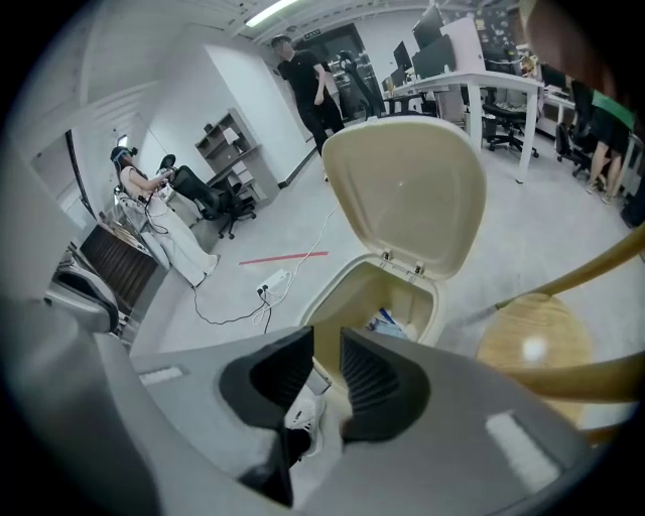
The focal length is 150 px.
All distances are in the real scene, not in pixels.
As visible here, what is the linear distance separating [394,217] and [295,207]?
145.3cm

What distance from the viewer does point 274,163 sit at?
1849 millimetres

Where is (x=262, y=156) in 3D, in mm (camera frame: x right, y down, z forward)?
(-860, -1308, 1760)

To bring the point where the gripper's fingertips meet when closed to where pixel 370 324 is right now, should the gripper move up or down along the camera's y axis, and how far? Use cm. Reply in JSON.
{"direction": "down", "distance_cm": 20.9}

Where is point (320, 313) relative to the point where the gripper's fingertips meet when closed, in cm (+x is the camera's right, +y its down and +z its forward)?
(-0.4, 7.4, 20.1)

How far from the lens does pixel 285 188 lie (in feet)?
6.686

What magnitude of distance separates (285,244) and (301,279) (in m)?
0.402

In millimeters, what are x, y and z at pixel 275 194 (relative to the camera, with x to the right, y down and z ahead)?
(-712, -839, 1998)

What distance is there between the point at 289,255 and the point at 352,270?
79.9 centimetres

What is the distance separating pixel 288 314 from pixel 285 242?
1.972ft

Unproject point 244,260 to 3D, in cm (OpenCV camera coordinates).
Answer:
(-73.3, 6.2, 126.3)

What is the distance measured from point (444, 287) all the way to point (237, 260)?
152.1 cm

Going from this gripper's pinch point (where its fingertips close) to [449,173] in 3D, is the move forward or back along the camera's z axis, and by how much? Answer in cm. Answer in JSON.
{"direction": "back", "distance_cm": 2.1}

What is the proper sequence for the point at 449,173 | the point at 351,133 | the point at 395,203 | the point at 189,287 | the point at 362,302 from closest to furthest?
the point at 449,173 → the point at 351,133 → the point at 395,203 → the point at 362,302 → the point at 189,287

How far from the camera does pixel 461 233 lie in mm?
118

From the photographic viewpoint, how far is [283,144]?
2052 millimetres

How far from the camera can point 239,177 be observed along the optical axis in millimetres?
1636

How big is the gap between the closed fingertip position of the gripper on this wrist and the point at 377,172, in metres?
0.149

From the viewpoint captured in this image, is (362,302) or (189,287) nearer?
(362,302)

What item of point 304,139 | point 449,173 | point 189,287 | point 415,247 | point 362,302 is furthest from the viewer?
point 304,139

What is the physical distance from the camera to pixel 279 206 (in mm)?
1710

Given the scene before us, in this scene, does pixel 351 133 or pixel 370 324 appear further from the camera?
pixel 370 324

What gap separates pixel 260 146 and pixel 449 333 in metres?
2.475

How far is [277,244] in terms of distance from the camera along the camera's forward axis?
1201 millimetres

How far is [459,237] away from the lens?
124 mm

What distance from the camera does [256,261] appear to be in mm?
1173

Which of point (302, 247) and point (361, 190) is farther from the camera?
point (302, 247)
